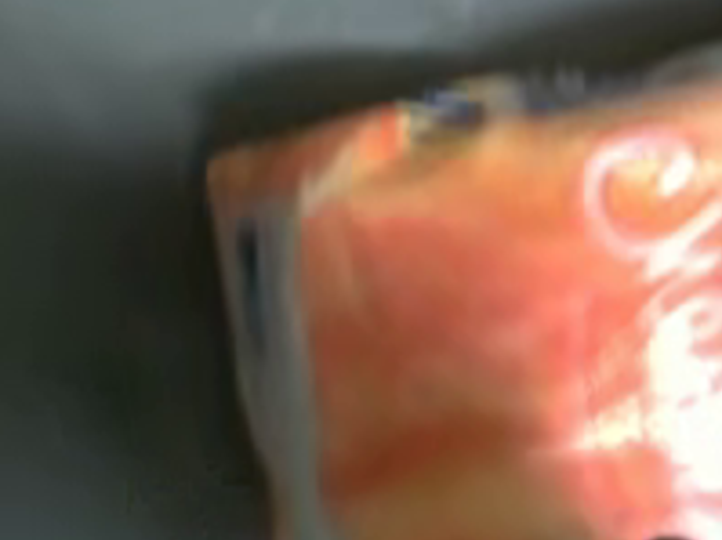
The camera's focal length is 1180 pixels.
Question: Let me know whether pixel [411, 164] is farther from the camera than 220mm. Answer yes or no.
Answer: No.

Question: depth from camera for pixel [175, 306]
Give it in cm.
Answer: 12.2

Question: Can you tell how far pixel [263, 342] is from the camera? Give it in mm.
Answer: 112

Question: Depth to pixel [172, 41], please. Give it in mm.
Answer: 117

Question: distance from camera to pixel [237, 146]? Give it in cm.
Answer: 12.1

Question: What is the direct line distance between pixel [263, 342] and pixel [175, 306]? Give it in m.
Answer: 0.014

